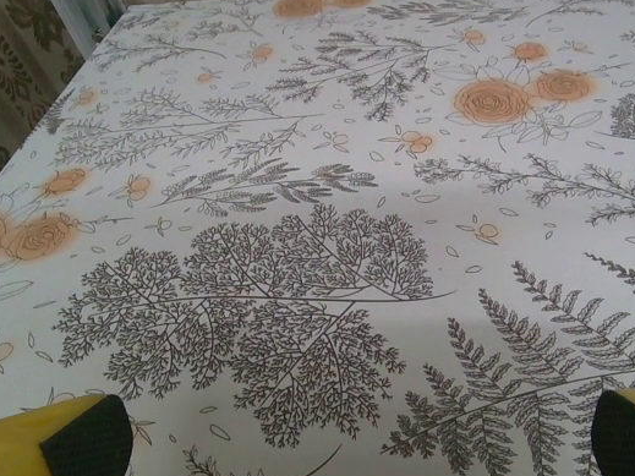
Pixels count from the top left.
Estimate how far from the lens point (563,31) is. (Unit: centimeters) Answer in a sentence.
The distance from the camera to point (563,31) is 29.1 cm.
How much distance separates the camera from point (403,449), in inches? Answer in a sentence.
Point (403,449) is at a depth of 6.0 in.
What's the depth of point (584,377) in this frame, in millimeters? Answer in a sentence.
Looking through the camera, point (584,377) is about 156 mm away.
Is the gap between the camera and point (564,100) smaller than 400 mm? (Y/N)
Y
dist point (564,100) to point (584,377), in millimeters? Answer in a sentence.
Point (564,100) and point (584,377) sit about 159 mm from each other.
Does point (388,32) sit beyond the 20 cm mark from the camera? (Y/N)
Y
